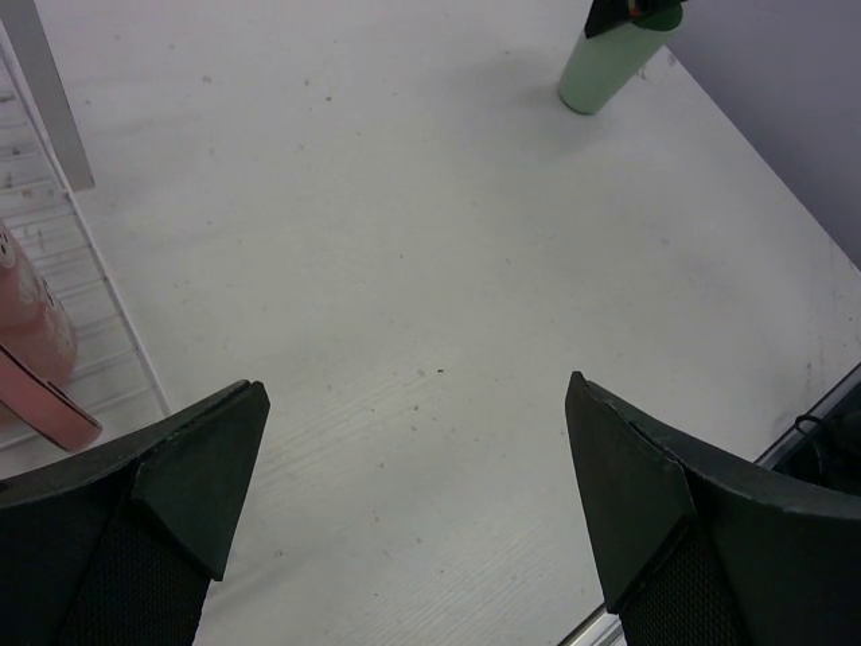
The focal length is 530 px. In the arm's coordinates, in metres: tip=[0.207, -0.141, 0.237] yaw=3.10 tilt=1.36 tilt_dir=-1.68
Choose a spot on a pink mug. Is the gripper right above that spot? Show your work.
Pink mug: at (32, 335)
Spot straight below the gripper: (318, 528)
Offset right in the image ≈ -0.153 m
Offset up in the image ≈ 0.065 m
Image right, in the arm's axes = (cos(yaw), sin(yaw)) = (cos(3.10), sin(3.10)) = (-0.999, 0.042)
Image up, in the arm's axes = (-sin(yaw), cos(yaw)) = (-0.042, -0.999)
Move = offset right · image right + offset up · image up = -0.153 · (-0.999, 0.042) + 0.065 · (-0.042, -0.999) = (0.150, -0.071) m
Goal = tip + move = (0.207, -0.141) + (0.150, -0.071) = (0.357, -0.212) m
Distance to move = √(0.150² + (-0.071)²) = 0.166 m
Lined up (within 0.02 m)? 0.166 ≥ 0.02, so no
